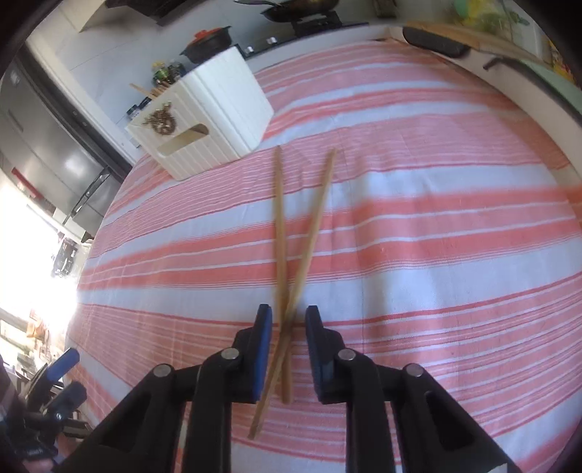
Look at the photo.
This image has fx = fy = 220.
distance from camera to the spot at (361, 75)? -> I'd estimate 25.2 centimeters.
Nearer to camera: the spot at (451, 182), or the spot at (111, 286)? -> I'd say the spot at (451, 182).
How far away from the viewer does the spot at (170, 309) sit? -> Close to 17.5 centimeters.
Less than 30 centimeters between the lens and the spot at (191, 269)? (Y/N) -> Y
What is the distance between the camera and the spot at (126, 154)? -> That's 67.7 centimeters.
